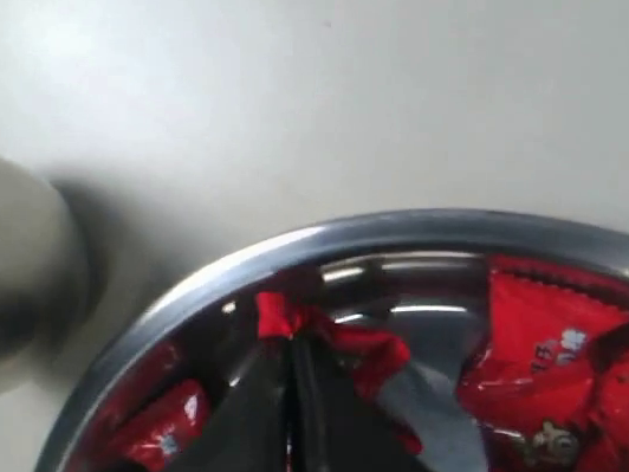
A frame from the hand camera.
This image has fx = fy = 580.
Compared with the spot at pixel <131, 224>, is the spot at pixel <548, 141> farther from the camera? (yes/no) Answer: no
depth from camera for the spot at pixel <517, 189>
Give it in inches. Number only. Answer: 5.8
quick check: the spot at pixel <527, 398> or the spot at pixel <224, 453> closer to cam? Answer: spot at pixel <224, 453>
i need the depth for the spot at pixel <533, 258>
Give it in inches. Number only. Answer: 4.5
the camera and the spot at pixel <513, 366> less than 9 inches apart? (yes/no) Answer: yes
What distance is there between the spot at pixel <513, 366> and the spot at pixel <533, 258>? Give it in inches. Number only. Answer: 1.2
